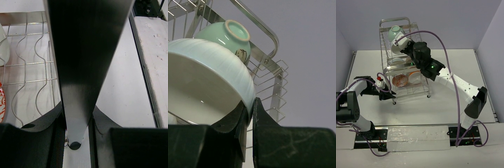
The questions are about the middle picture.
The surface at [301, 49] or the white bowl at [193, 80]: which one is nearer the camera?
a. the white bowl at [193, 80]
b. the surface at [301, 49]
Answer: a
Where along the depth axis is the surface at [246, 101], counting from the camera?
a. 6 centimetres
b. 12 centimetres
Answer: b
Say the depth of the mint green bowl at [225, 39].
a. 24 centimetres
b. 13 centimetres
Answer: a
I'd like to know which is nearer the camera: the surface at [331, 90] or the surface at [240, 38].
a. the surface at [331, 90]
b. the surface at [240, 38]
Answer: b
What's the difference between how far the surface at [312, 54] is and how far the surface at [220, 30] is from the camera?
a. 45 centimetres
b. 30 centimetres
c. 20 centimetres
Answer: c
